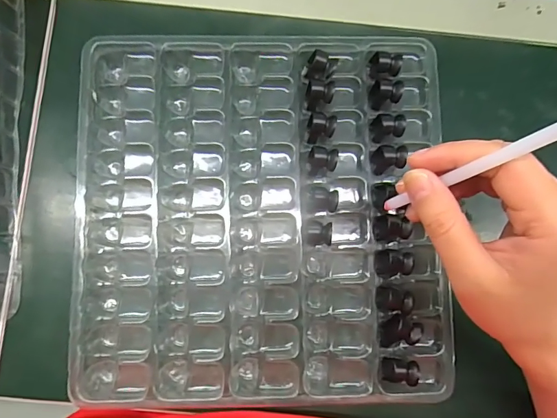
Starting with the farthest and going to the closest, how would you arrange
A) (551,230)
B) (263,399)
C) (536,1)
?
(536,1), (263,399), (551,230)

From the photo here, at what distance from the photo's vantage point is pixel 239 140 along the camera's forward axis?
0.315 meters

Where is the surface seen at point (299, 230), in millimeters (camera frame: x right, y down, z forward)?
(14, 15, 282)

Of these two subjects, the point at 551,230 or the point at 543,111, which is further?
the point at 543,111

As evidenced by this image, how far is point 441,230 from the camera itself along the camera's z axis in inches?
7.89

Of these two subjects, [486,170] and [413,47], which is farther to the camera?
[413,47]

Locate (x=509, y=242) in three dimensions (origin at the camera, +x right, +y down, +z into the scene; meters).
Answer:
(0.109, 0.016, 0.197)

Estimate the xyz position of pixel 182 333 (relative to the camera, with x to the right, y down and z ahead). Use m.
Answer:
(-0.069, 0.089, 0.300)

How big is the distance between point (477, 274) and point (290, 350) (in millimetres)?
134

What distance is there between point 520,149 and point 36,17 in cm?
34.9

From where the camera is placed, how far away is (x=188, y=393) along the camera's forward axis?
27.7 centimetres

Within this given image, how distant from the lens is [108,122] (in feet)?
1.022

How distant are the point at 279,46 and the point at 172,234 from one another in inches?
6.19

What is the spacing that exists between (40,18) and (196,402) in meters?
0.309

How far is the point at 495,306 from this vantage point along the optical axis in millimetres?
202

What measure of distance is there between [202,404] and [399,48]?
0.282 m

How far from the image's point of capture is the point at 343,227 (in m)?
0.297

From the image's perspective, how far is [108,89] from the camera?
1.027 ft

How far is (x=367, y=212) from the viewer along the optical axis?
0.952 ft

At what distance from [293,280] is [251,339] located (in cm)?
5.7

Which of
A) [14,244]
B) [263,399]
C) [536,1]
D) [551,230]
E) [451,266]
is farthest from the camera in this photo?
[536,1]

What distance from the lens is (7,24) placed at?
1.049 ft
